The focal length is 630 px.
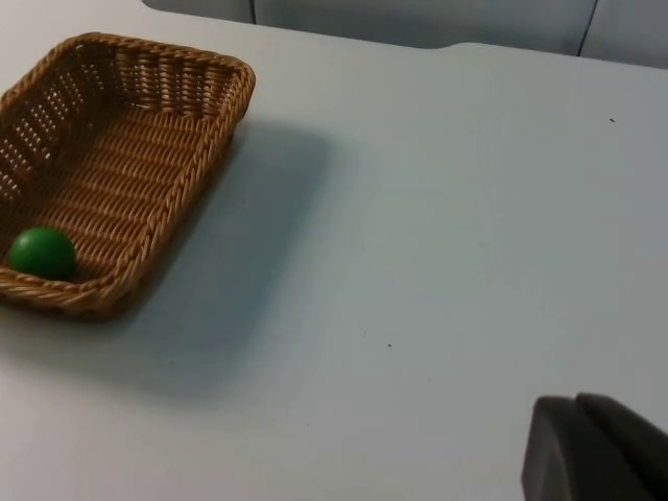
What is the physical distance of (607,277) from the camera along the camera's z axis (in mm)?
490

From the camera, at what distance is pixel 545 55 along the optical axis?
0.703m

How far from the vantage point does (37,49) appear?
26.91 inches

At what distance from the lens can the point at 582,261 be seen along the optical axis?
500 mm

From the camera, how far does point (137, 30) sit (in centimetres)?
71.5

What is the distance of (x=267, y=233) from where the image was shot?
1.694ft

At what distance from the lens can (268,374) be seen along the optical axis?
42.8 centimetres

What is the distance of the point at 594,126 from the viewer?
0.619 meters

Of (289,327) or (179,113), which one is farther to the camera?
(179,113)

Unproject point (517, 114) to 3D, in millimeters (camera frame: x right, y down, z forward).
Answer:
(182, -152, 631)

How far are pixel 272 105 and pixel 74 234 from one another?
234 millimetres

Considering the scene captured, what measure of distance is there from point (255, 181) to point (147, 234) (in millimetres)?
131

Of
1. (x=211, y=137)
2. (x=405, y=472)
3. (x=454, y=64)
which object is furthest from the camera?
(x=454, y=64)

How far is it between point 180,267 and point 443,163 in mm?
254

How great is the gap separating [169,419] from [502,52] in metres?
0.534

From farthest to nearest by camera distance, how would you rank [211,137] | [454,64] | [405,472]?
[454,64] → [211,137] → [405,472]

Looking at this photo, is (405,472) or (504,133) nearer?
(405,472)

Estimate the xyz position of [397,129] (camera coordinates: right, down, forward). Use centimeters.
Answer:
(6.2, -13.3, 61.2)

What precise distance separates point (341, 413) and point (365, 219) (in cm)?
18.2

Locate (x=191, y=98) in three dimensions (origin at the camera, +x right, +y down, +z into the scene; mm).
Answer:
(-132, -160, 599)

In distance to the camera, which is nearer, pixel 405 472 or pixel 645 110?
pixel 405 472

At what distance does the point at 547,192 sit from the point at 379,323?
0.687ft

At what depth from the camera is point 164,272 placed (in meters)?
0.486
